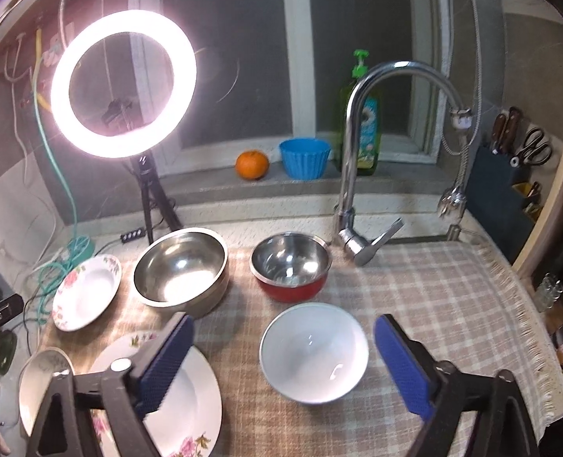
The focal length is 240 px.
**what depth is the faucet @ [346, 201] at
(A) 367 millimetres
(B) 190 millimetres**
A

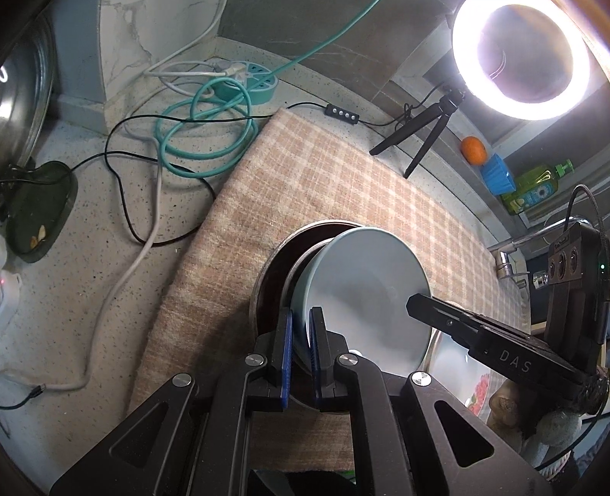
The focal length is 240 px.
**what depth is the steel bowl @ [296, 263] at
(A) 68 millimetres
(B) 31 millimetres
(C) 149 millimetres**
C

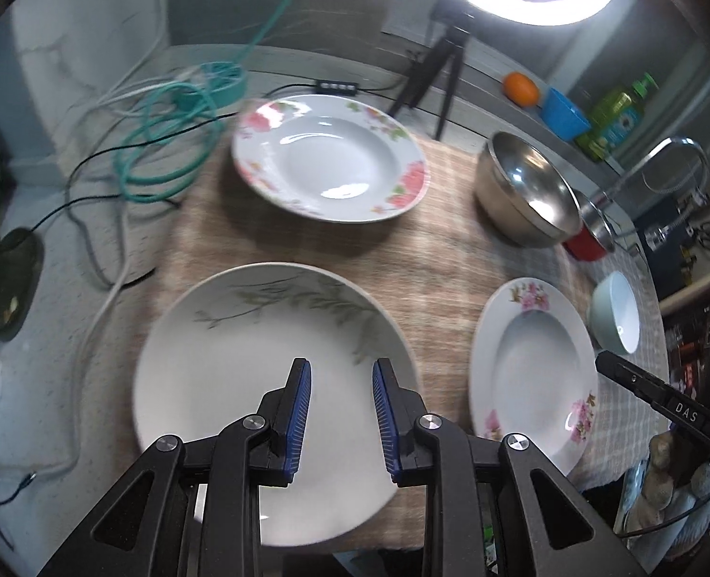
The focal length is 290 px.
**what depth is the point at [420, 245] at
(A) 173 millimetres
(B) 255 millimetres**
B

